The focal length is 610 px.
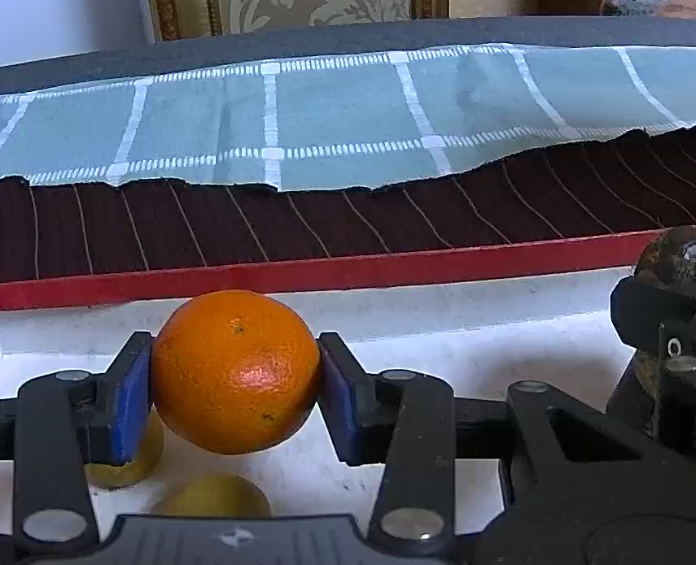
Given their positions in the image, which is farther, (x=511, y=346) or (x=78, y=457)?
(x=511, y=346)

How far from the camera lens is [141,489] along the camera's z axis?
0.573ft

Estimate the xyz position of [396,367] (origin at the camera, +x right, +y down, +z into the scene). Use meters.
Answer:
(0.018, 0.030, 0.215)

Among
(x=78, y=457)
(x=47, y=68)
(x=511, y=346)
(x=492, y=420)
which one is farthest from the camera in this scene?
(x=47, y=68)

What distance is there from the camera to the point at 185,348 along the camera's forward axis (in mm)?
134

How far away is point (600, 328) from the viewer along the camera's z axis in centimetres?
22.4

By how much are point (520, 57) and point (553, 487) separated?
0.400 m

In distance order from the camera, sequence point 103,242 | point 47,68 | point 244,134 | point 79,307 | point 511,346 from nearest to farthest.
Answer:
point 79,307, point 511,346, point 103,242, point 244,134, point 47,68

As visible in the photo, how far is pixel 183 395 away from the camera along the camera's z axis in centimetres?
13.1

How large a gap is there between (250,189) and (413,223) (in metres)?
0.083

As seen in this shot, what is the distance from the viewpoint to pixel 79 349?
21.0 cm

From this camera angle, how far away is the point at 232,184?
1.021ft

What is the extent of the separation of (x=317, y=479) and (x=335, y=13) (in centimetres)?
69.9

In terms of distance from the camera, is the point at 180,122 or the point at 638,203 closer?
the point at 638,203

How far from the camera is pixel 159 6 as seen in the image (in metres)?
0.631

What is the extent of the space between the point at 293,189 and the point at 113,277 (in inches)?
5.05

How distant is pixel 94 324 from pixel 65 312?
0.011 m

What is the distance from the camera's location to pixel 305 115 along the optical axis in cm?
36.7

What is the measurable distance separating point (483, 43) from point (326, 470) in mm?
360

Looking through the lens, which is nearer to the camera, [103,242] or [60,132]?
[103,242]

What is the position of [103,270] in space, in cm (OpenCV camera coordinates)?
(-10.8, -0.4, 25.5)

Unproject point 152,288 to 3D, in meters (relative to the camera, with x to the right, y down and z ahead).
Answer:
(-0.067, 0.003, 0.202)

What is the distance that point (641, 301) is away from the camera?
0.159 meters
